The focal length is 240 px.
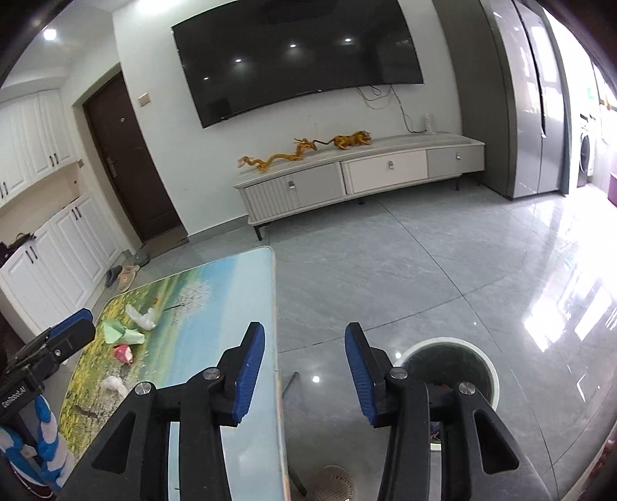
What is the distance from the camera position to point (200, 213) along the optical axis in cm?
168.7

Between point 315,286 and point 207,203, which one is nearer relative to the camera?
point 315,286

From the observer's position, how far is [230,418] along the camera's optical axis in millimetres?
67

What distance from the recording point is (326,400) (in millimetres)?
655

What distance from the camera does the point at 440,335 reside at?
71.0 centimetres

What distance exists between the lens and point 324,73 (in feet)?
3.695

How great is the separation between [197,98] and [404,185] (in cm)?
148.6

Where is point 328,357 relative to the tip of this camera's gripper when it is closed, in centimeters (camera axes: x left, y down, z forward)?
(-8.2, 27.1, 64.8)

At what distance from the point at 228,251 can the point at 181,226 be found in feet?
3.777

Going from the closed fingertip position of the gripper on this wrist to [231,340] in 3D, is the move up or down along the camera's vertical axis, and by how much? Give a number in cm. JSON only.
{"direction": "down", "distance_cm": 7.4}

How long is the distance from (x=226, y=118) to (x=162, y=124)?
50.6cm

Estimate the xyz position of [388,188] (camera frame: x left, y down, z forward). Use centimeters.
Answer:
(-55.1, -52.5, 143.2)

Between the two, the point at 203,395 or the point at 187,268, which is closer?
the point at 203,395

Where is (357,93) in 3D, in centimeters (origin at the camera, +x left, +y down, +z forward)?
(-36.1, -119.8, 126.6)

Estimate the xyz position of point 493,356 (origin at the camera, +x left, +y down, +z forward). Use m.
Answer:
(-0.637, 0.298, 0.571)

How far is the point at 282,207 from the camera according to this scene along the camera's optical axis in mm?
1421

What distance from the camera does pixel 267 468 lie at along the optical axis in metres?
0.184

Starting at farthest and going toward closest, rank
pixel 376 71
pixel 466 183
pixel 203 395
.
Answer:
pixel 466 183
pixel 376 71
pixel 203 395

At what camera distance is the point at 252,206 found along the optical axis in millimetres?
1394

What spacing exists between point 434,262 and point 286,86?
1.339 m

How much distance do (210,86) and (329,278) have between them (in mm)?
1382

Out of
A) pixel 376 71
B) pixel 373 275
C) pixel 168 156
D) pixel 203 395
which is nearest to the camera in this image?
pixel 203 395

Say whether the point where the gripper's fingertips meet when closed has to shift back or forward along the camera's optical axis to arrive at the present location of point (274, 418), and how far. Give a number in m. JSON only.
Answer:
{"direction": "forward", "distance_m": 0.104}

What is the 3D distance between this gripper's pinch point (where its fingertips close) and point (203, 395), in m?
0.071

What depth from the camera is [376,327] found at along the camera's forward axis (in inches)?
32.39

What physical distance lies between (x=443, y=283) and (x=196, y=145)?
1693 mm

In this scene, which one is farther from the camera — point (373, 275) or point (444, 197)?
point (444, 197)
